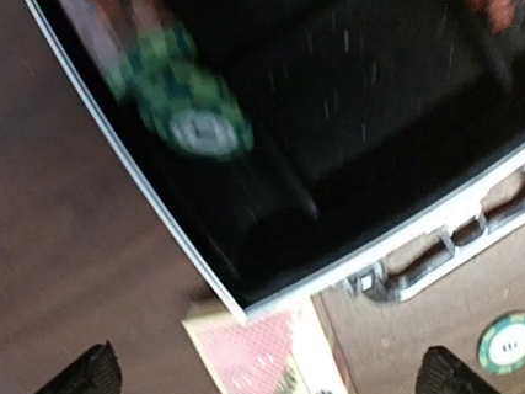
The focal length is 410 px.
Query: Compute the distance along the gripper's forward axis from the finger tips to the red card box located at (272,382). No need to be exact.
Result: 0.06 m
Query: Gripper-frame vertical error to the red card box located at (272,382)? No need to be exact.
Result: down 0.09 m
